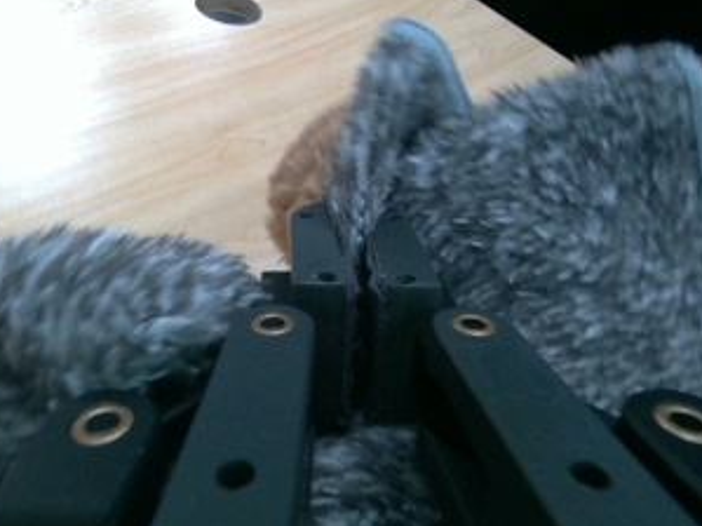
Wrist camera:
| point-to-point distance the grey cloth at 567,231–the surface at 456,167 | 2.8 cm |
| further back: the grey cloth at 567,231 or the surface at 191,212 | the surface at 191,212 |
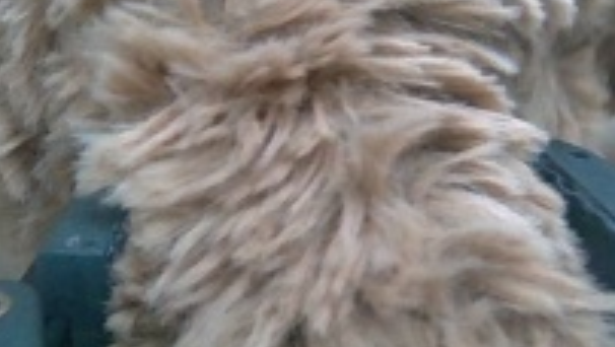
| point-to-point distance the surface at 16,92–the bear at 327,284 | 5.3 cm |
